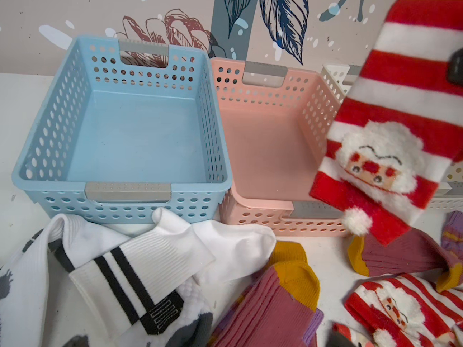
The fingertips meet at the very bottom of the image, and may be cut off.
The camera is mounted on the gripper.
Prompt: In this image, is the white basket at (x=458, y=193) less than 80 centimeters from the tips of the fingers?
Response: Yep.

Prompt: In this image, is the blue basket at (x=125, y=150) less than 43 centimeters from the tips of the fingers?
Response: Yep.

